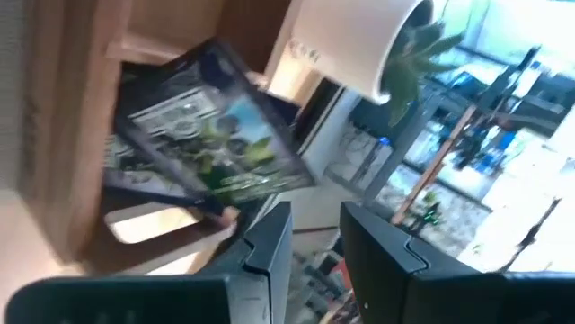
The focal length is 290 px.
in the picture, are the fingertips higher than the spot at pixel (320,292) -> Yes.
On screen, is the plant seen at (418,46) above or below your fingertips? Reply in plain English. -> In the image, the plant seen at (418,46) is above the fingertips.
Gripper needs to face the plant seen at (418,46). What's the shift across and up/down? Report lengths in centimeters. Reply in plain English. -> Depth aside, aligning with the plant seen at (418,46) needs a move of 7.0 centimetres right and 6.1 centimetres up.
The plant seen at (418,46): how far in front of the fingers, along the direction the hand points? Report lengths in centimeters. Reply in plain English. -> Counting only the direction the gripper points, the plant seen at (418,46) is ahead of the jaw tips by 10.2 centimetres.
